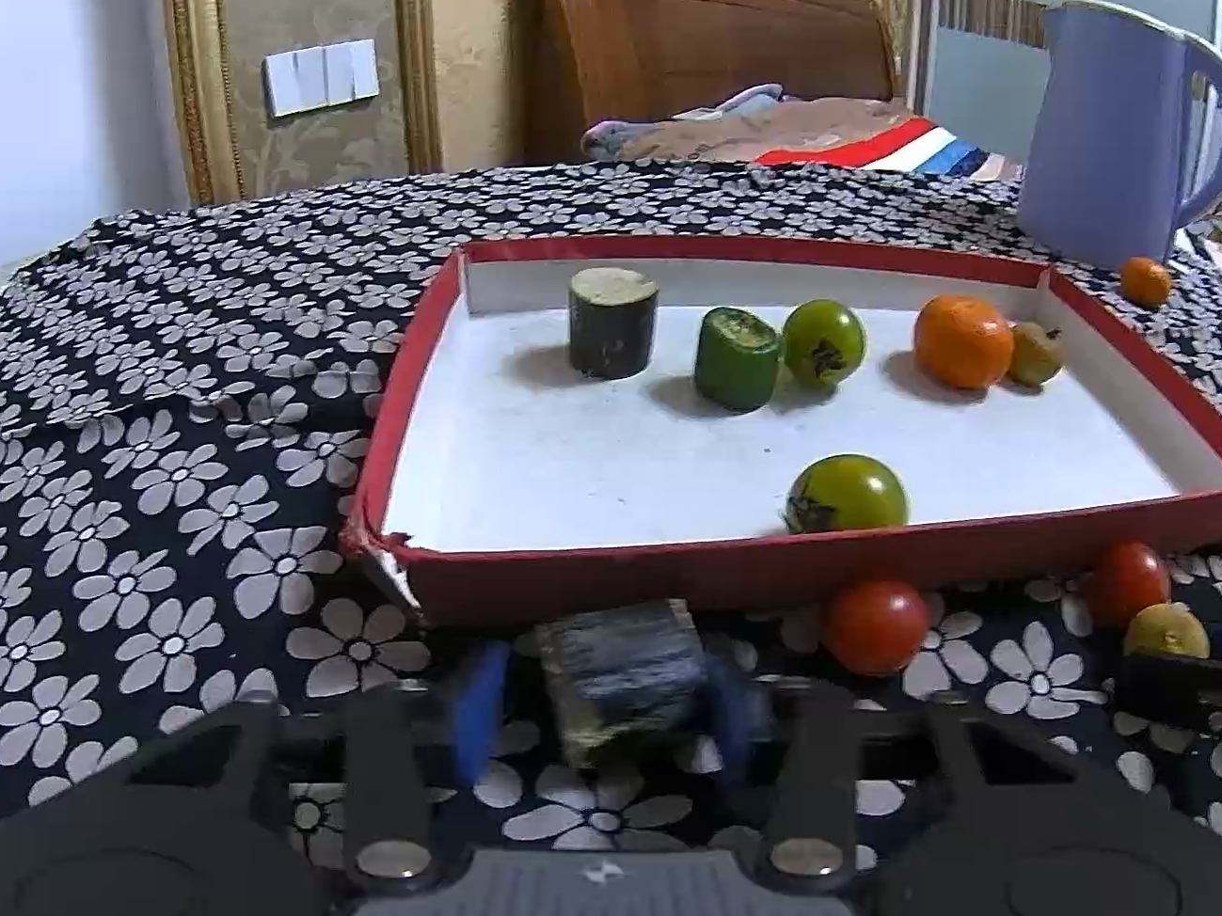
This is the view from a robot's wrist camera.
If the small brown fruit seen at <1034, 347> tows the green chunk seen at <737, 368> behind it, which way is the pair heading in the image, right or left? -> right
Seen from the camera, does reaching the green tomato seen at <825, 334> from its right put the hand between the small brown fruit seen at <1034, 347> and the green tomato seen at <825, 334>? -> yes
